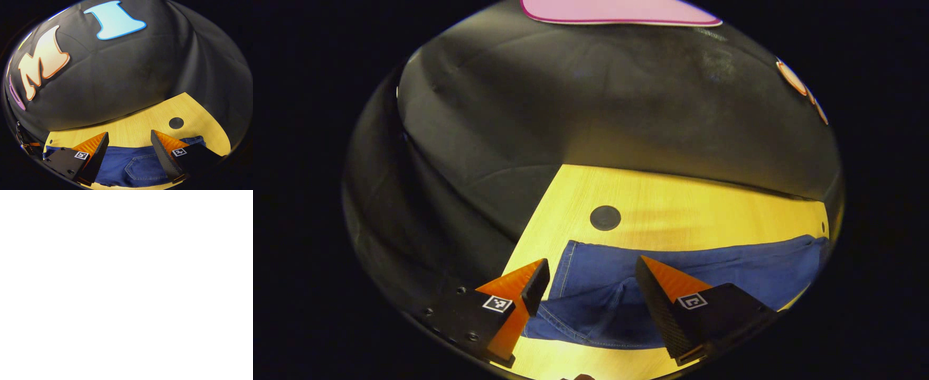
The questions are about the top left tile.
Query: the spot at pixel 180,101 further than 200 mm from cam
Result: Yes
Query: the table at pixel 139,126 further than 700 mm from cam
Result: No
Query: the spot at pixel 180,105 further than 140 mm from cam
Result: Yes
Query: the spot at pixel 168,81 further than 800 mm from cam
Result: No
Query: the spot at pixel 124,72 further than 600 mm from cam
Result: No
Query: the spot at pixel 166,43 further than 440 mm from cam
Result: No
